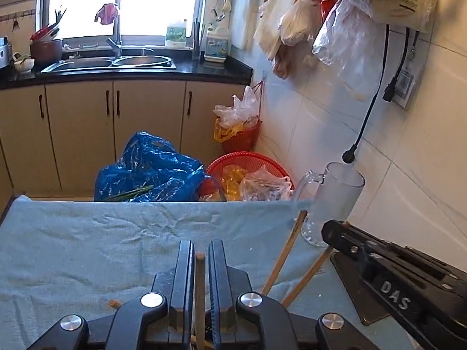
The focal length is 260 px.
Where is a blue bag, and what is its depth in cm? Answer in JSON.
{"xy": [150, 164], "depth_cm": 83.5}
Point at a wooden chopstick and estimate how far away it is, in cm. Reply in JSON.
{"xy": [302, 214], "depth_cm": 23.3}
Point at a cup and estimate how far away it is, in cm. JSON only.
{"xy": [338, 193], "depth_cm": 41.1}
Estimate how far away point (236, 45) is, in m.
1.416
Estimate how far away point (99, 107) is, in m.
1.245
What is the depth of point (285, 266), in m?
0.427
